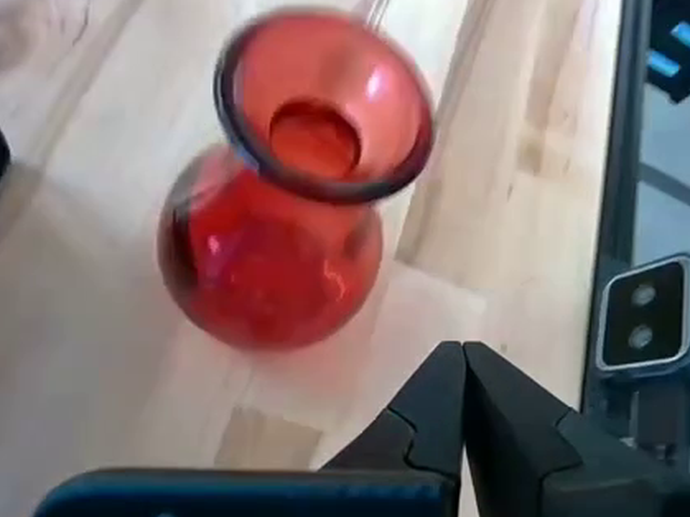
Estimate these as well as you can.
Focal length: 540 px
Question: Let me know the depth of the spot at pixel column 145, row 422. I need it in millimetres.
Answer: 172 mm

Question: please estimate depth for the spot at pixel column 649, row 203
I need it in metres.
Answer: 1.470 m

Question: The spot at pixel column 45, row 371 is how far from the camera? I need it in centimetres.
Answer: 17.0 cm

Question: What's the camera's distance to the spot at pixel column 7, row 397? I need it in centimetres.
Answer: 16.5 cm

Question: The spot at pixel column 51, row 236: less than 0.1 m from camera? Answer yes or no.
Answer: no

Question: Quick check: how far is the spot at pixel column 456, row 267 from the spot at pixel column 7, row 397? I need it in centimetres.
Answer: 15.7 cm

